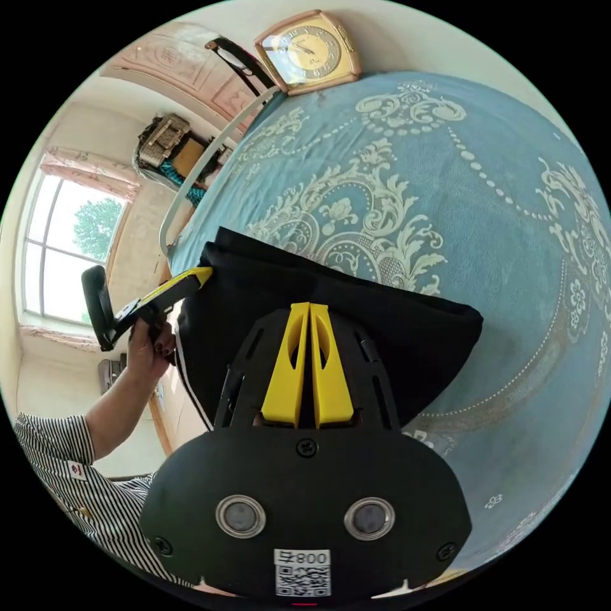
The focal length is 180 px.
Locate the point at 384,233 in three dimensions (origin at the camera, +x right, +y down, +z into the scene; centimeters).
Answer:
(8.9, -8.6, 18.2)

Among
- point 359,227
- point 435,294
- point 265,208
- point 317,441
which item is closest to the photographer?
point 317,441

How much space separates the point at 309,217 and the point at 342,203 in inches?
2.09

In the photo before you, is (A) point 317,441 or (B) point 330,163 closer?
(A) point 317,441

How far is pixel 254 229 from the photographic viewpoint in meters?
0.309

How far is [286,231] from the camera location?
0.263 m

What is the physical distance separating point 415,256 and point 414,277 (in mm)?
24

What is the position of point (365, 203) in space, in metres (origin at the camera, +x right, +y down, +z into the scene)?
(0.077, -0.138, 0.200)

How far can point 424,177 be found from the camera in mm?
160

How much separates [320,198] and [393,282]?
0.562 feet

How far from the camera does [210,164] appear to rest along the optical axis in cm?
134.8

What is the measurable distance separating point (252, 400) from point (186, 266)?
1.811ft

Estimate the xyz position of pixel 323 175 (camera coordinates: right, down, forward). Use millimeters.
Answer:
(27, -223, 247)

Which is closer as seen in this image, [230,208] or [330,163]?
[330,163]

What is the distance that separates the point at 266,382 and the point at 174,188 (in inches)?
97.72

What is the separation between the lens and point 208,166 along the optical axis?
1.347m

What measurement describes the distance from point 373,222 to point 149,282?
337.9cm

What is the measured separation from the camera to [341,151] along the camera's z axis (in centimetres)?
23.6

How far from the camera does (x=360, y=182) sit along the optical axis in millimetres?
209

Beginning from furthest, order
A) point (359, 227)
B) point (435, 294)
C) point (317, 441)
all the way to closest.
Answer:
point (359, 227)
point (435, 294)
point (317, 441)

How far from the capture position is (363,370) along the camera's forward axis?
0.075 metres

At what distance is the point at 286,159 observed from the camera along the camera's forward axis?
12.31 inches

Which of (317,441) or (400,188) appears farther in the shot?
(400,188)
